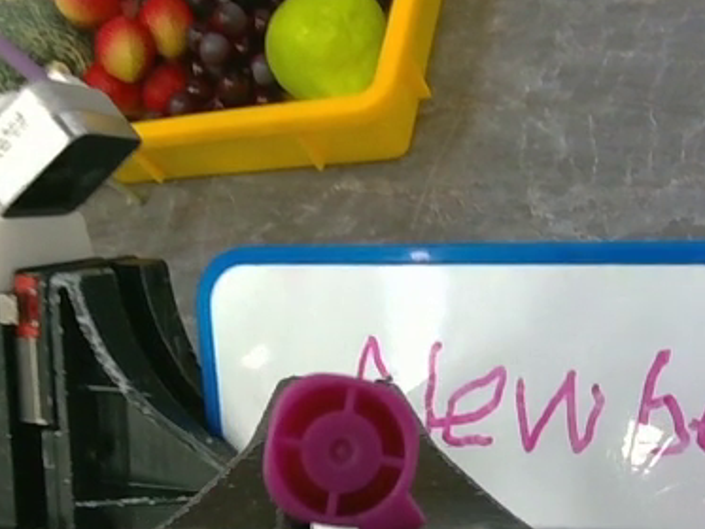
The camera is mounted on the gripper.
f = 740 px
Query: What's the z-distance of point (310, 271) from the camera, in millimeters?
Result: The depth of point (310, 271) is 230 mm.
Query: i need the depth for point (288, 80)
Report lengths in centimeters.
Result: The camera sees point (288, 80) at a depth of 44.2 cm.
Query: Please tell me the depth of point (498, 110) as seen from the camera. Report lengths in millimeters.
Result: Point (498, 110) appears at a camera distance of 421 mm.
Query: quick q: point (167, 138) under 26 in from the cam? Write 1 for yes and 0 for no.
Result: 1
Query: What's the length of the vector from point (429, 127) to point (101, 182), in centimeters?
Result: Point (429, 127) and point (101, 182) are 22.4 cm apart.
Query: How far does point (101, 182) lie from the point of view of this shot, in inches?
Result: From the viewpoint of this photo, point (101, 182) is 10.4 in away.
